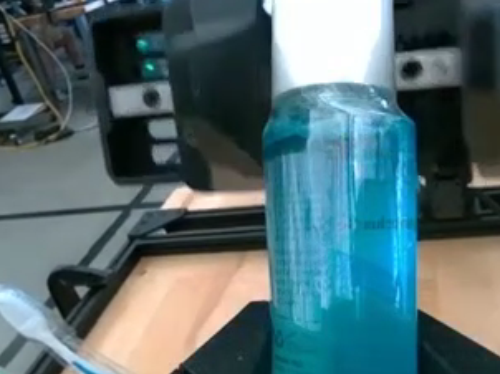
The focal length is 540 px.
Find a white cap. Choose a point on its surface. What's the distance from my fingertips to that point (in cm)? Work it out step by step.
Where the fingertips would meet: pixel (329, 321), depth: about 11.0 cm
White cap: pixel (331, 17), depth: about 9.2 cm
Forward = object depth - fingertip depth = 9.2 - 11.0 = -1.8 cm
Right of the fingertips: about -0.1 cm
Down from the fingertips: about -5.5 cm
Straight-line distance = sqrt(forward^2 + right^2 + down^2) = sqrt((-1.8)^2 + (-0.1)^2 + (-5.5)^2) = 5.8 cm
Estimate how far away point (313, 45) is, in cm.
9.2
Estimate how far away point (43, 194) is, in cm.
321.1
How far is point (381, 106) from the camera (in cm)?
9.0
